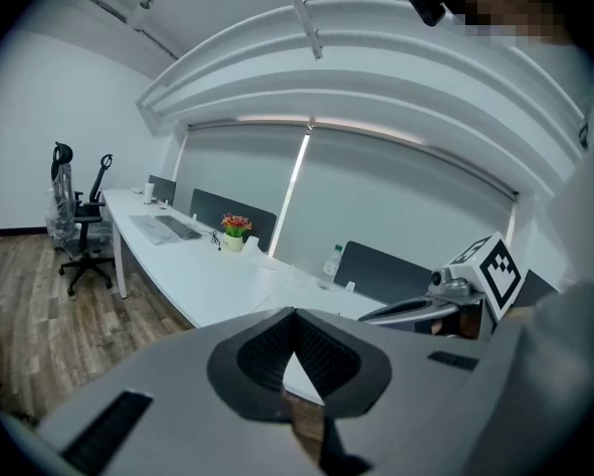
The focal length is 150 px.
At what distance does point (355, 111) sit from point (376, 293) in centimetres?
112.5

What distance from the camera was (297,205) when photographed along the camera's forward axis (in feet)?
3.65

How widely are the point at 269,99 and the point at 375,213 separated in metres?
1.19

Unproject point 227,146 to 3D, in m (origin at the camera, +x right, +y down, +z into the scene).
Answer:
(-0.699, -0.927, 1.312)

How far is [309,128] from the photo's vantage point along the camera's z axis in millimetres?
1031

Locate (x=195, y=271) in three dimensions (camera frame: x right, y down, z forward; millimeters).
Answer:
(-372, 124, 491)

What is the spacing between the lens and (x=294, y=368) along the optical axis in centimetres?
27.7

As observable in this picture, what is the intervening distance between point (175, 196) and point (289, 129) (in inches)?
66.99

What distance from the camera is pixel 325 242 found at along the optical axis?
3.475 feet

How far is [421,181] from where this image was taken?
31.87 inches

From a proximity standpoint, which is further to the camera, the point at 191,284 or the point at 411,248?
the point at 411,248

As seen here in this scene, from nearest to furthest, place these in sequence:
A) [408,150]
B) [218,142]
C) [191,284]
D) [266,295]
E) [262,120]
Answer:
[191,284]
[266,295]
[408,150]
[262,120]
[218,142]

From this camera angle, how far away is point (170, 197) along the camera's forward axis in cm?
117.5

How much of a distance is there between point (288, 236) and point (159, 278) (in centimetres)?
87.2

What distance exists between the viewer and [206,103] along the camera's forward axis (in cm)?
116.9

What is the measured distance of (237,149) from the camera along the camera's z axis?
1.27 m

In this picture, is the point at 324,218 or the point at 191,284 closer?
the point at 191,284

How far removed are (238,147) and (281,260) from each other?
44.48 inches

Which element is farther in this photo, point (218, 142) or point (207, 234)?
point (218, 142)

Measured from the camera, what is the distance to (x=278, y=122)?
43.18 inches

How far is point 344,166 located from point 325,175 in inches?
5.84

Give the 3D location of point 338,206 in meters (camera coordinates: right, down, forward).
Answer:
(0.283, -0.214, 1.013)

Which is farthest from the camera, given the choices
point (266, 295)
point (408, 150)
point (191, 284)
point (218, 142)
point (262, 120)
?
point (218, 142)
